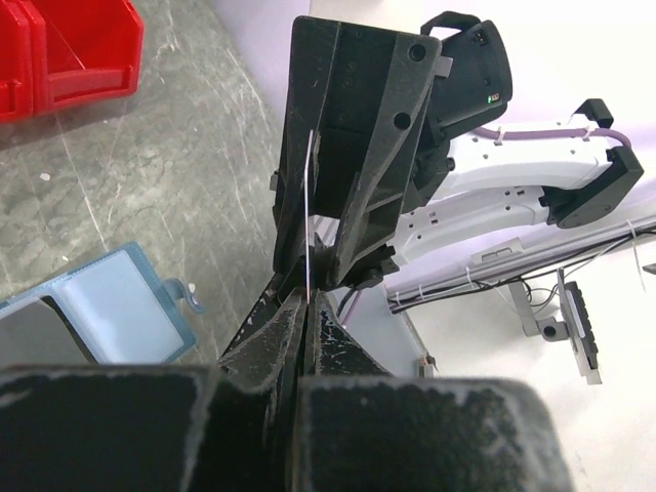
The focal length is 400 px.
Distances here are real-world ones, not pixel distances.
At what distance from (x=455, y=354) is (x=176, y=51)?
0.95 meters

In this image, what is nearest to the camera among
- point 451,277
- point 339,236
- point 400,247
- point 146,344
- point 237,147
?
point 339,236

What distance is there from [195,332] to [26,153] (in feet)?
0.68

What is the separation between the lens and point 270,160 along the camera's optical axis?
2.161 ft

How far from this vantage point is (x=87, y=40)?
371mm

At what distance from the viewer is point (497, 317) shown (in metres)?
1.00

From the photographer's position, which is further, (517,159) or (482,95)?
(517,159)

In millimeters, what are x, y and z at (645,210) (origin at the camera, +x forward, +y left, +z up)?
(721, -578, 69)

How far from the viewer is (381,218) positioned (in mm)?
215

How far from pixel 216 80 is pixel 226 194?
0.20 metres

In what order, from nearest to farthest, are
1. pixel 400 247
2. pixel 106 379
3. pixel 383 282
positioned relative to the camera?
pixel 106 379, pixel 400 247, pixel 383 282

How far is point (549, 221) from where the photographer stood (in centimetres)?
45.6

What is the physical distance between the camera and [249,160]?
1.964ft

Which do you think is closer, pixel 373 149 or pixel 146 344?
pixel 373 149

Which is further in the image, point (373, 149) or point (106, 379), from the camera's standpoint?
point (373, 149)

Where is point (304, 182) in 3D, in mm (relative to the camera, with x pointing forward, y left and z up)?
(169, 9, 28)

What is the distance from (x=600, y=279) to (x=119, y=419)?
1052mm

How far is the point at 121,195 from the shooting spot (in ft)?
1.22

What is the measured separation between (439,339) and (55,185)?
0.95m

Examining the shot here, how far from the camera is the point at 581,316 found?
0.66 m

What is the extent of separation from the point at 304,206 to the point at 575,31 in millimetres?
688

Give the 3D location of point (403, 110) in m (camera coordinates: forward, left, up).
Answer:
(0.181, -0.035, 0.063)

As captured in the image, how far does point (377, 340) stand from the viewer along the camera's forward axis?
786 millimetres
